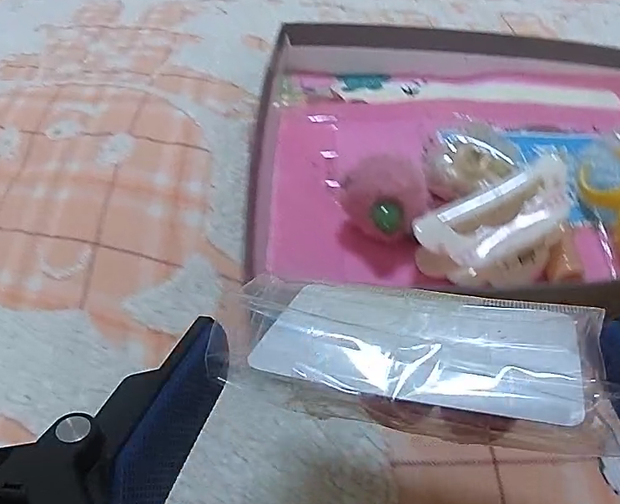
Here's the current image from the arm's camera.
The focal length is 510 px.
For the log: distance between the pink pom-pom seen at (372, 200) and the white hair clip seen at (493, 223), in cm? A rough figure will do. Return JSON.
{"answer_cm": 5}

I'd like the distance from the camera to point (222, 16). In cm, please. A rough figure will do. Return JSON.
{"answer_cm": 41}

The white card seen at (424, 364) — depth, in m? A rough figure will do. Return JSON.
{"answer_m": 0.10}

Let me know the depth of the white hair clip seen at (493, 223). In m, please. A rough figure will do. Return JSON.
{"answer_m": 0.20}

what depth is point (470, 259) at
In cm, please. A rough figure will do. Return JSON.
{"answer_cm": 19}

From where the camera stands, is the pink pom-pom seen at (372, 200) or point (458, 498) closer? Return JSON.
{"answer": "point (458, 498)"}

